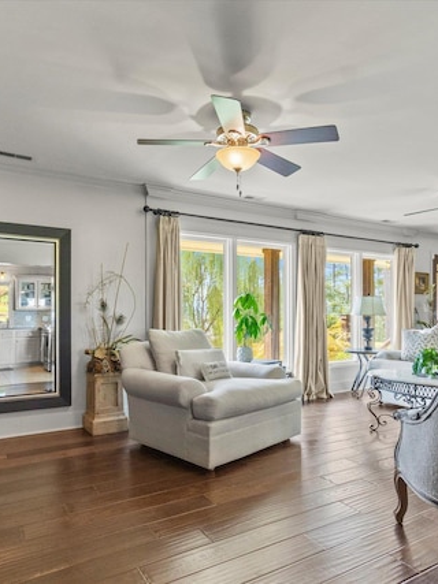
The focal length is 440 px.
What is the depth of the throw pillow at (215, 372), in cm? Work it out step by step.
Edge pixels: (200, 371), (230, 371)
True size ≈ 26.1 cm
Apparent size = 230 − 200 = 30 px
Distance = focal length × true size ÷ apparent size = 440 × 26.1 ÷ 30 = 382.8 cm
